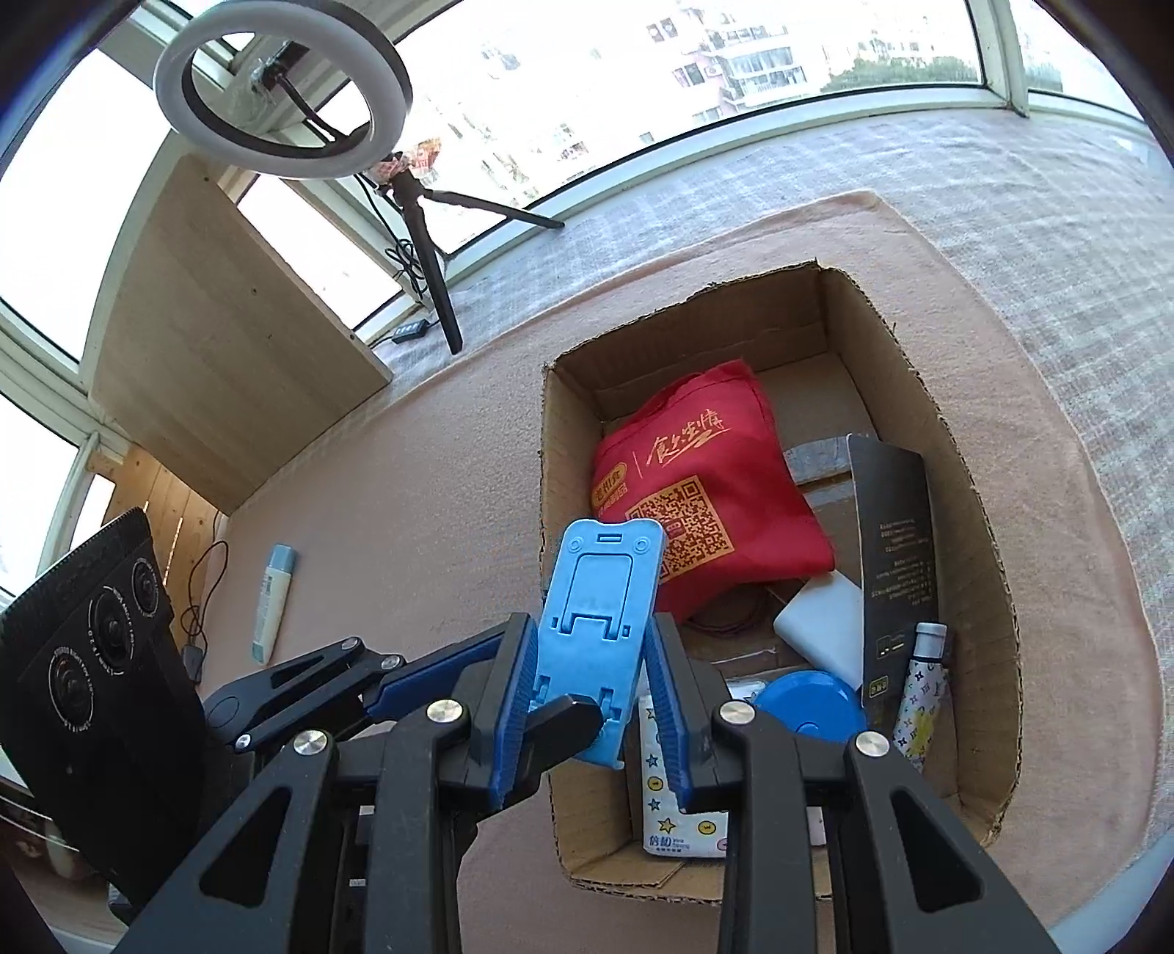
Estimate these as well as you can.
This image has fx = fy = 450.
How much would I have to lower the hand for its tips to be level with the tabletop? 9.9 cm.
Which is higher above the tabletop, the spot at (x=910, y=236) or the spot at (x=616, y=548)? The spot at (x=616, y=548).
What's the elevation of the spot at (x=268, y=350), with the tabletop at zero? 13.8 cm.
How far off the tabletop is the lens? 21.6 cm.
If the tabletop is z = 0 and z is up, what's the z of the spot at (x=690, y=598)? 3.7 cm.
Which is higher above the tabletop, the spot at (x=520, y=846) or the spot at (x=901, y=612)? The spot at (x=901, y=612).
